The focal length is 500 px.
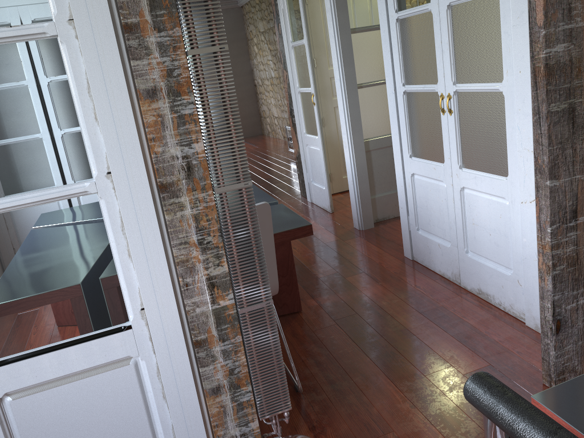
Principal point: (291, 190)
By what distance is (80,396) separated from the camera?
1.53 m

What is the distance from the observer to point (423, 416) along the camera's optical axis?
1993 millimetres

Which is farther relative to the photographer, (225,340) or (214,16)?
(225,340)

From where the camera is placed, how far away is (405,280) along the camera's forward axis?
3184 mm

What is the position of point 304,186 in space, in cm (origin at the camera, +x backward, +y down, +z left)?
(-546, -4, -13)

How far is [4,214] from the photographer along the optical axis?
138cm

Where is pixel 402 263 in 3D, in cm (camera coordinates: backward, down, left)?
(-345, 49, -75)

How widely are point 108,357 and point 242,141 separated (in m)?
0.77

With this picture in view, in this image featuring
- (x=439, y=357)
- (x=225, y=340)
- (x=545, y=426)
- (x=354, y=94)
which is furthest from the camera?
(x=354, y=94)

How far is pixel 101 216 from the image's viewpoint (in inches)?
57.4

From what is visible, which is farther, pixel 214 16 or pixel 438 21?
pixel 438 21

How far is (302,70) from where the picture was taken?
4.73 meters

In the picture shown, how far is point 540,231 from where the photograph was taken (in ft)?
6.22

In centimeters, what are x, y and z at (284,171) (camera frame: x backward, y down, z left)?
(-707, -27, 10)

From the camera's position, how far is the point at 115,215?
1.46 meters

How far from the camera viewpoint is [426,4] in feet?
8.92

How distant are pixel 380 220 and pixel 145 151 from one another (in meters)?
3.16

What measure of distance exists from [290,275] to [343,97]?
1655 mm

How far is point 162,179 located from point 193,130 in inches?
6.5

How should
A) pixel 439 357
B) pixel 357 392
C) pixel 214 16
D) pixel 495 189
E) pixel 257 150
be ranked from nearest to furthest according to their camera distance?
1. pixel 214 16
2. pixel 357 392
3. pixel 439 357
4. pixel 495 189
5. pixel 257 150

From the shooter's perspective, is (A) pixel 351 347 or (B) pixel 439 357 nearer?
(B) pixel 439 357

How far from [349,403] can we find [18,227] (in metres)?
1.48

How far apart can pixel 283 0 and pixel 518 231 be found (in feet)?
10.8
